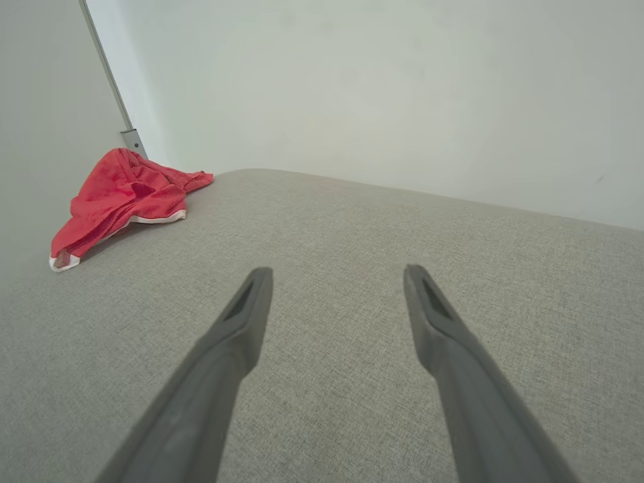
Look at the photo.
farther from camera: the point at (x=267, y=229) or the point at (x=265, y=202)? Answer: the point at (x=265, y=202)
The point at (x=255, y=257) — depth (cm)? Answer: 30.8 centimetres
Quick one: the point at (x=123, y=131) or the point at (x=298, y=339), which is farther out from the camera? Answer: the point at (x=123, y=131)
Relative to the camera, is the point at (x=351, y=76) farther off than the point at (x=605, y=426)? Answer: yes
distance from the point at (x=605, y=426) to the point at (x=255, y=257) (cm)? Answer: 27.1 centimetres
